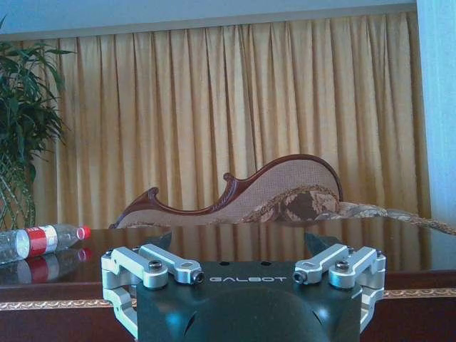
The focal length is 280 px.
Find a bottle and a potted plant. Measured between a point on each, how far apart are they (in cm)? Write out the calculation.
Bottle: pixel (21, 244), depth ~ 54.1 cm
Potted plant: pixel (30, 121), depth ~ 191.5 cm
Offset in the image plane ~ 106.8 cm
Depth offset = 191.5 - 54.1 = 137.4 cm
Straight-line distance = sqrt(offset in the image plane**2 + depth offset**2) = sqrt(106.8**2 + 137.4**2) = 174.0 cm
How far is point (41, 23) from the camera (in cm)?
224.6
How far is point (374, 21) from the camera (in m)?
2.498
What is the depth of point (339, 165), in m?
2.480
